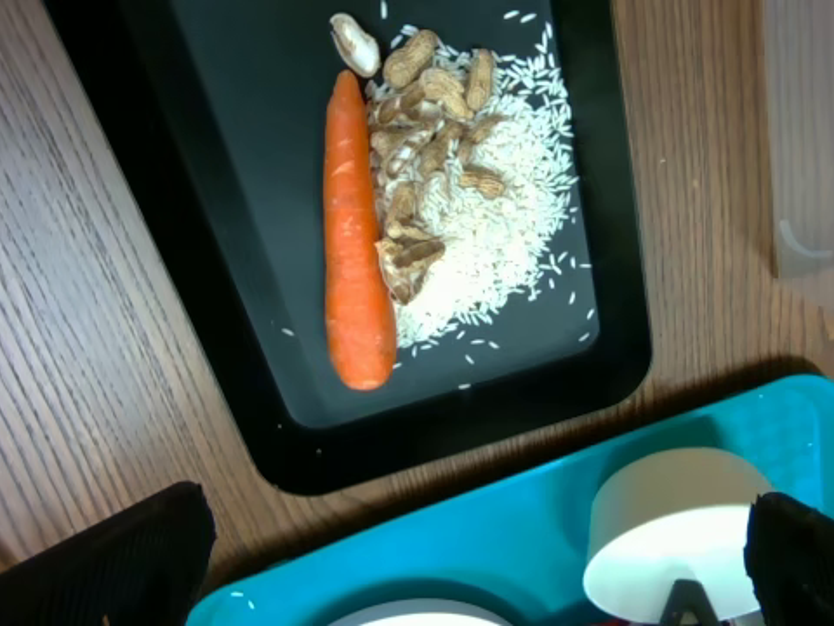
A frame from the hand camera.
The horizontal and vertical correction to target the black tray seen at 207,72 is 4 inches left and 2 inches up.
The end effector points straight at the teal plastic serving tray seen at 489,550 after shifting 0 inches right and 8 inches down.
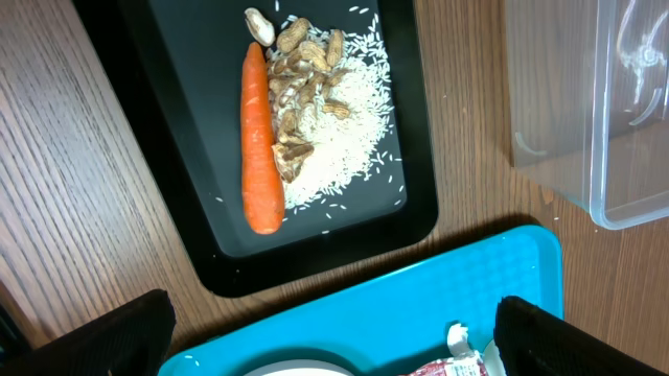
The horizontal and vertical correction to target the black tray seen at 170,43 is 4 inches left and 2 inches up.
The end effector points straight at the teal tray seen at 370,329 after shifting 1 inch right and 8 inches down.
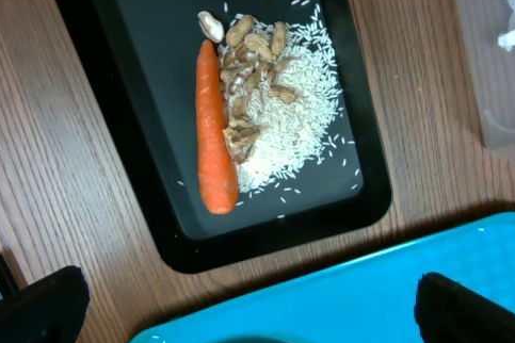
The horizontal and vertical correction to target the black tray seen at 129,15 is 4 inches left and 2 inches up.
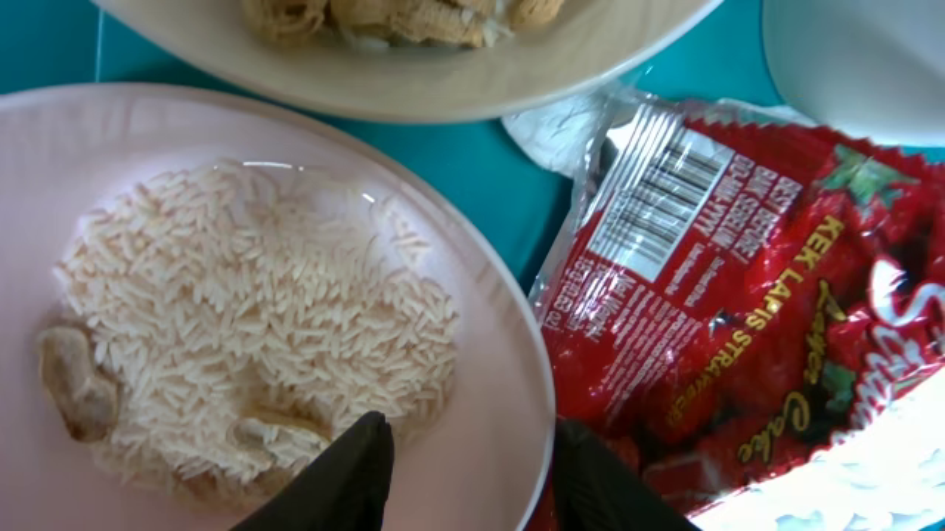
The horizontal and vertical correction to target the rice seen at 244,303 is 2 inches left and 1 inch up.
